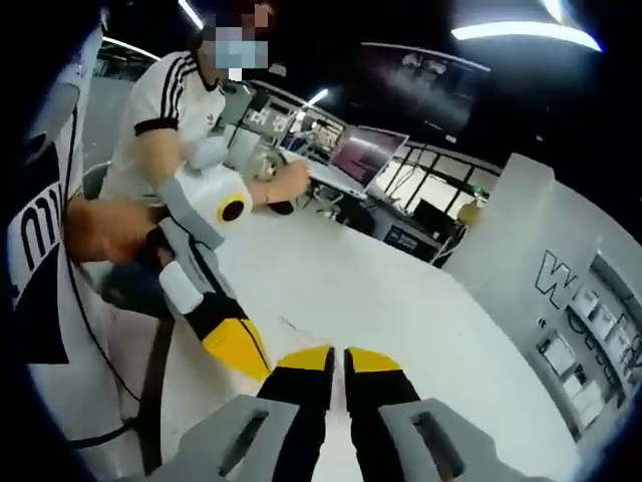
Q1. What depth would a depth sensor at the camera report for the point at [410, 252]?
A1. About 255.9 cm.

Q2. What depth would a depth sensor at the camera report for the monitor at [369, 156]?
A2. About 68.4 cm.

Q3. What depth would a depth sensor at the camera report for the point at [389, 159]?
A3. About 59.6 cm.

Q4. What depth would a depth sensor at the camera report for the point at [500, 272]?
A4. About 197.6 cm.

